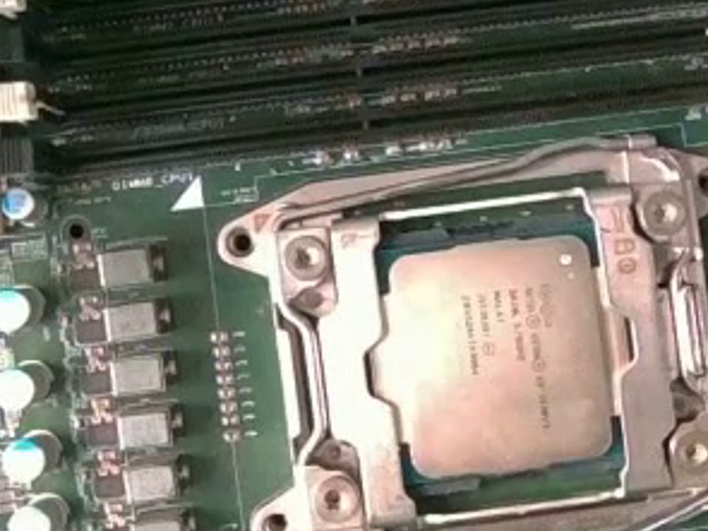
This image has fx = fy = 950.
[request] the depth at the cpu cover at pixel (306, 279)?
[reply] 7.2 inches
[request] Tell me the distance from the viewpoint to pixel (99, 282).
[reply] 7.4 inches
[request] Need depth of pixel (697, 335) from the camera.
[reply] 7.1 inches
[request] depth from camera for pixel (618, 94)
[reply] 7.2 inches
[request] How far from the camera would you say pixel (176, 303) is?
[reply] 7.4 inches
